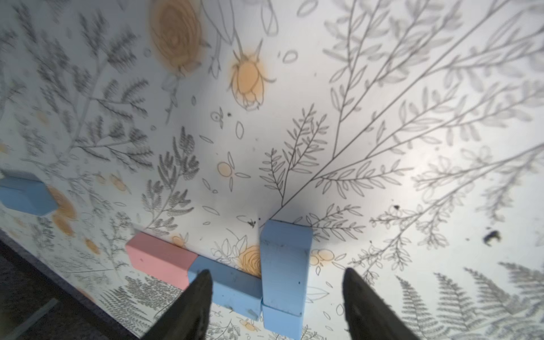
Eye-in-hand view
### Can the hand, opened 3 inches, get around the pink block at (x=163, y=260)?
yes

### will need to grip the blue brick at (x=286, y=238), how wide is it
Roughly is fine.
about 1 inch

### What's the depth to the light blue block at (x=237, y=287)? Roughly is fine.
about 6 inches

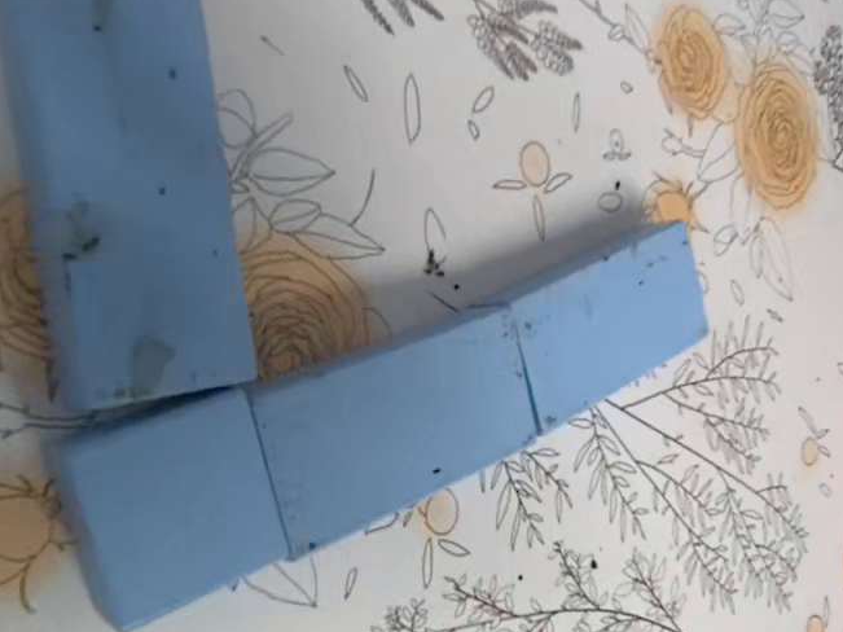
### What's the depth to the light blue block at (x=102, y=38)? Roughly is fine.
about 5 inches

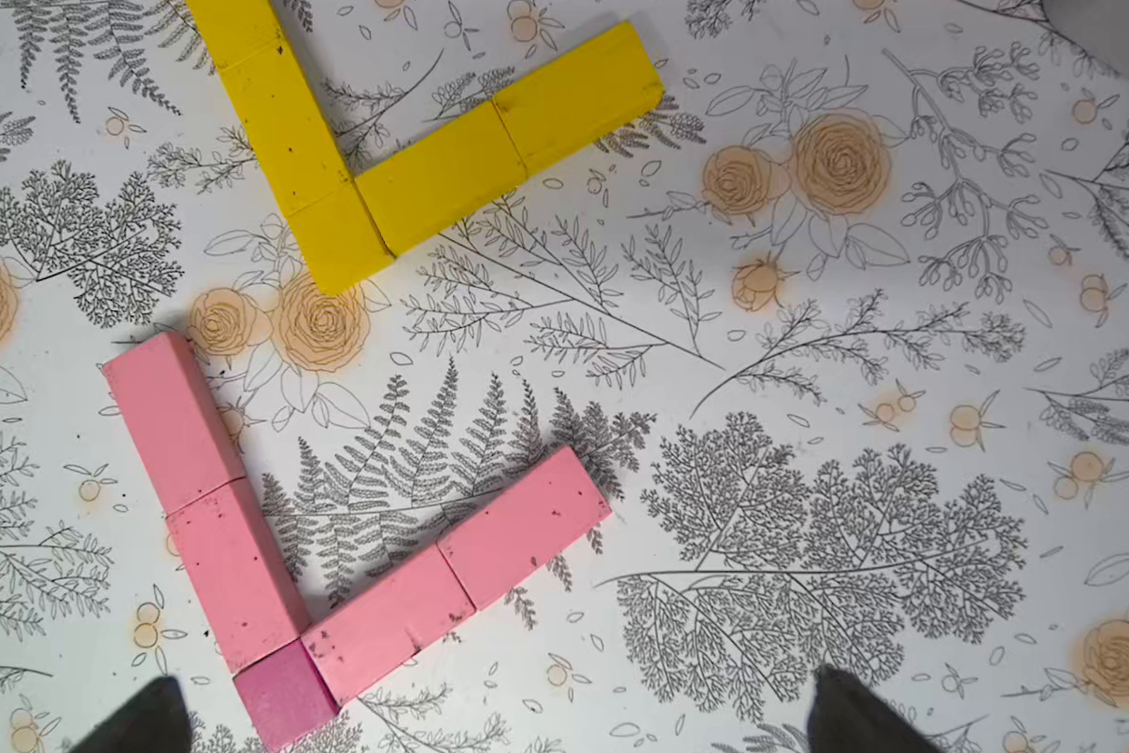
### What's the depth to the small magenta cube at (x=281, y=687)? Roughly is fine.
about 9 inches

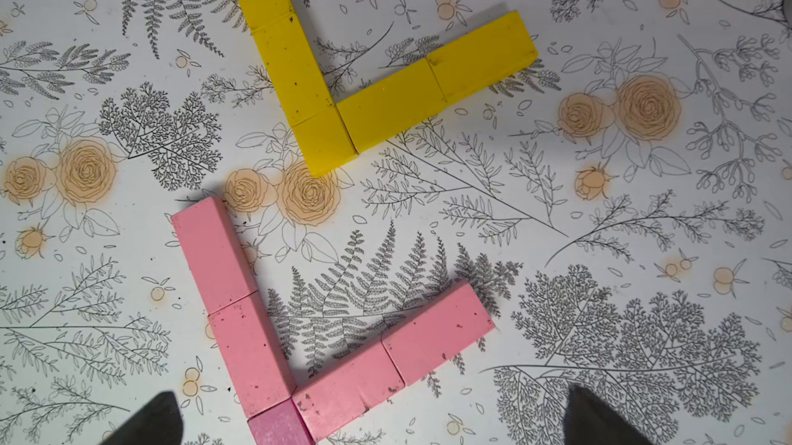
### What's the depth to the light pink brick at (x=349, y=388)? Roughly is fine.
about 9 inches

